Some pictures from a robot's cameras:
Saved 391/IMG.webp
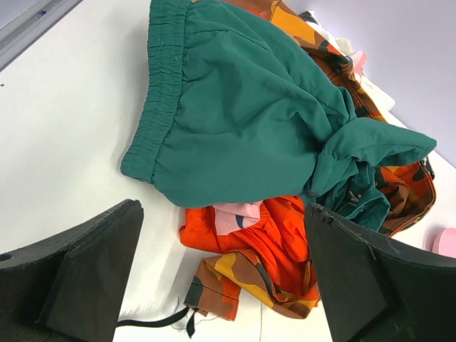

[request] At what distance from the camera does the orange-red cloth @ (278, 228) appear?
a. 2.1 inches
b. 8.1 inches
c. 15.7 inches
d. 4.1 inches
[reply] c
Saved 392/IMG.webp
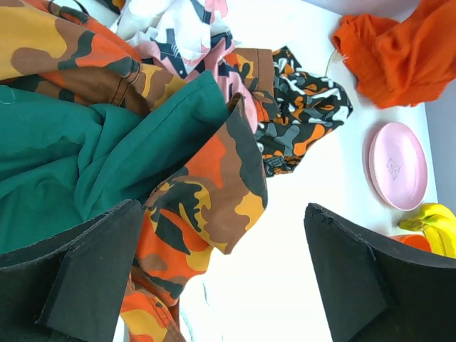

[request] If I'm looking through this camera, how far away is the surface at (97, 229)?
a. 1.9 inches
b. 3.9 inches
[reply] b
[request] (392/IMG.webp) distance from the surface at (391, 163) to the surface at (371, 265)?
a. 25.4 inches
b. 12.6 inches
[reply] a
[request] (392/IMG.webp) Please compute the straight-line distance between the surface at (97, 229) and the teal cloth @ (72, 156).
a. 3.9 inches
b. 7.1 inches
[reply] b
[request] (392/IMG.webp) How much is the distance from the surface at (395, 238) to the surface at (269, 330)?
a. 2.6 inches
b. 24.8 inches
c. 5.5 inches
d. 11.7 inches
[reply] d
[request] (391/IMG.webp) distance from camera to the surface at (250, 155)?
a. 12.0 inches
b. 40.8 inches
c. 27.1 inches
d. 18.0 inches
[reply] a
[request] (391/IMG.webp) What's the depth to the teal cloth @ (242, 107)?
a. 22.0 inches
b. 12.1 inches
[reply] b
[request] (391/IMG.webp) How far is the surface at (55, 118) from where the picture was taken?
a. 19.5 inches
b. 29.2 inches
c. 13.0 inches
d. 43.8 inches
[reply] c
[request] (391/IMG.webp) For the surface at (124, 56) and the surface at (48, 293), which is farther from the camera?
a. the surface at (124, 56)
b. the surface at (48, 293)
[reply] a
